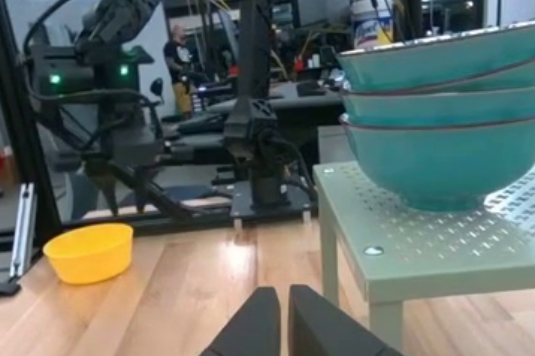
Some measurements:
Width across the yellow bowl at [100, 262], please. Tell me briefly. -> The estimated width of the yellow bowl at [100, 262] is 10.7 cm.
